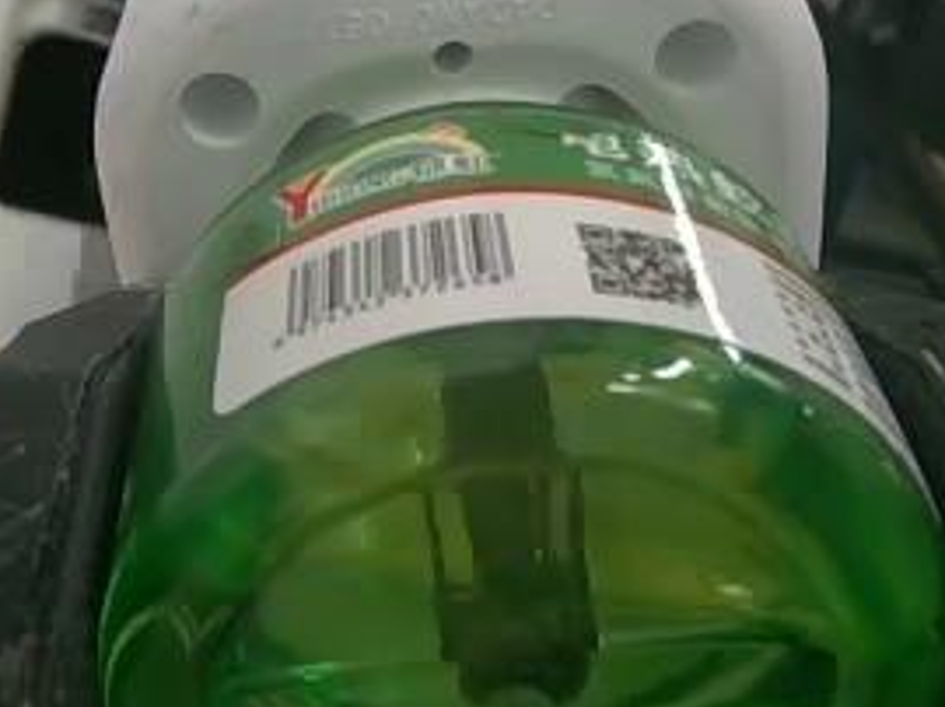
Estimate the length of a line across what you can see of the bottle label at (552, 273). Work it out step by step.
Physical span ~ 3.3 cm
Endpoints: (211, 249), (818, 293)
Span in pixels = sqrt((818 - 211)**2 + (293 - 249)**2) = 609 px
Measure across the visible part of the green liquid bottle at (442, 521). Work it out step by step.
Physical span ~ 3.9 cm
Endpoints: (124, 521), (936, 521)
Span in pixels = 936 - 124 = 812 px
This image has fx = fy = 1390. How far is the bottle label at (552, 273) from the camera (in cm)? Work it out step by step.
Depth = focal length * physical span / span in pixels = 1390 * 3.3 / 609 = 7.5 cm
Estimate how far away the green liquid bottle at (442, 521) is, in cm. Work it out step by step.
Depth = focal length * physical span / span in pixels = 1390 * 3.9 / 812 = 6.7 cm
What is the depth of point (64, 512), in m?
0.066
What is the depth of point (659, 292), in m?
0.065
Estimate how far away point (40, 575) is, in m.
0.062
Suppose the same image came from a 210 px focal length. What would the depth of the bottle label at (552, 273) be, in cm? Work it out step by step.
Depth = focal length * physical span / span in pixels = 210 * 3.3 / 609 = 1.1 cm
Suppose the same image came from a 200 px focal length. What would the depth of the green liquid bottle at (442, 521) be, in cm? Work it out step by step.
Depth = focal length * physical span / span in pixels = 200 * 3.9 / 812 = 1.0 cm
